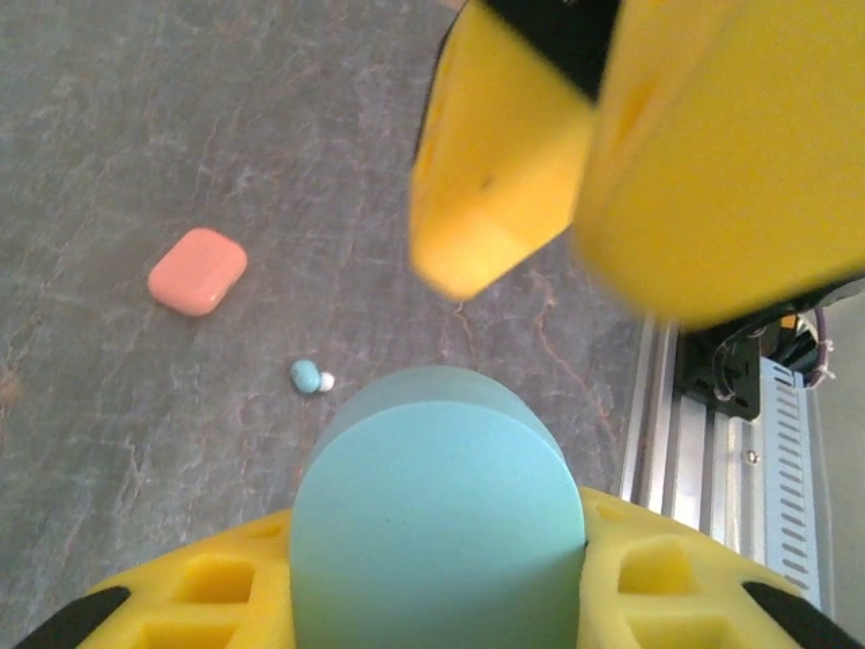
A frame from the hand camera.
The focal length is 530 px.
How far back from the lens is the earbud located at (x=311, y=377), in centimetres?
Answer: 32.8
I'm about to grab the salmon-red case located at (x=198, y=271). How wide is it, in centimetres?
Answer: 5.9
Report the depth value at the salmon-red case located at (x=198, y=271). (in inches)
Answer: 13.2
